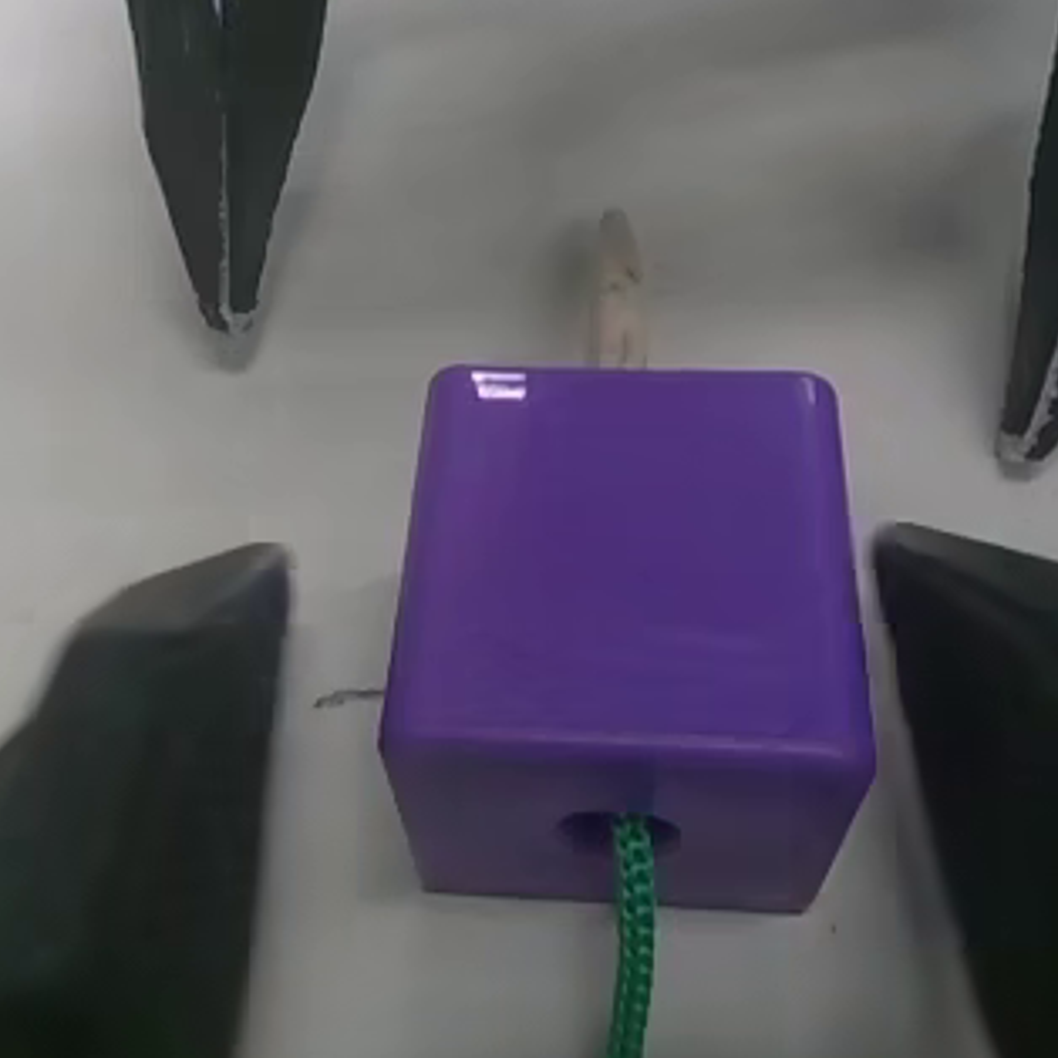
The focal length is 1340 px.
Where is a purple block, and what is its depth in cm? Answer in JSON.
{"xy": [635, 628], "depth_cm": 8.0}
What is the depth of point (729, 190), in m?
0.143
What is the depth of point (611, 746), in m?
0.076
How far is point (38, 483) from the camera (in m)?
0.127
